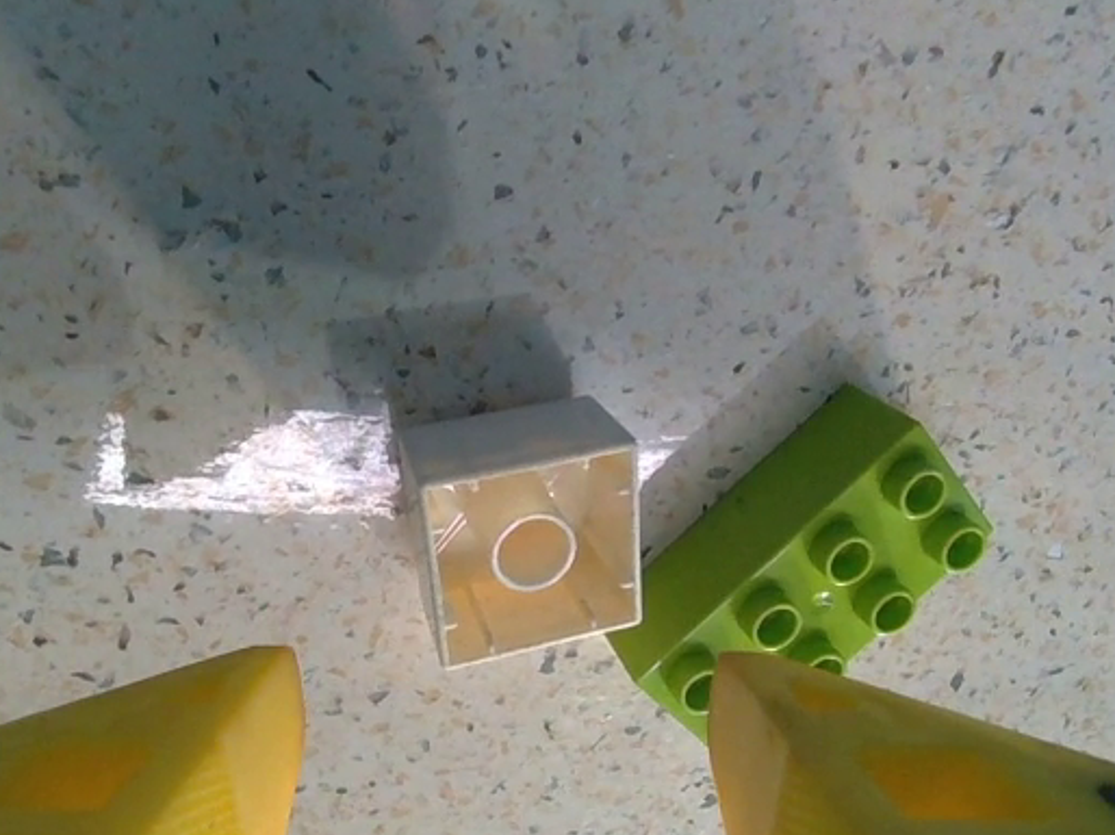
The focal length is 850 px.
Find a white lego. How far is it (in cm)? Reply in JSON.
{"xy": [523, 493], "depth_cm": 11.8}
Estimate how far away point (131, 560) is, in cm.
13.1
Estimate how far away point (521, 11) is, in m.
0.117
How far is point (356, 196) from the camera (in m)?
0.120
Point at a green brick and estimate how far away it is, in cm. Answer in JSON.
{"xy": [812, 560], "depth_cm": 14.0}
